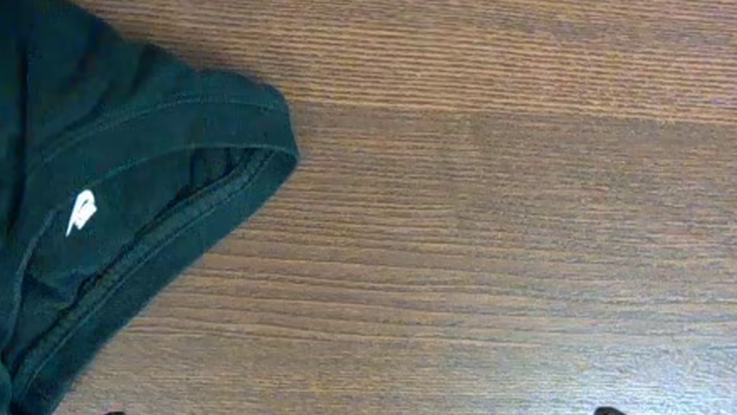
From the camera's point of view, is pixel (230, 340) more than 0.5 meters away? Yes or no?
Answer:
No.
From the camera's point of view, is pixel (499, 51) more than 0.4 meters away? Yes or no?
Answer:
No.
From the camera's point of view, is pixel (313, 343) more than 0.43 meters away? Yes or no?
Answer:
No.
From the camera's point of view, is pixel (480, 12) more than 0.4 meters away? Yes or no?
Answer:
No.
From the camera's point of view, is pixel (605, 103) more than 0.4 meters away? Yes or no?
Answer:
No.
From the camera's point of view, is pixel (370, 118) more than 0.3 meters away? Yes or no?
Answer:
No.
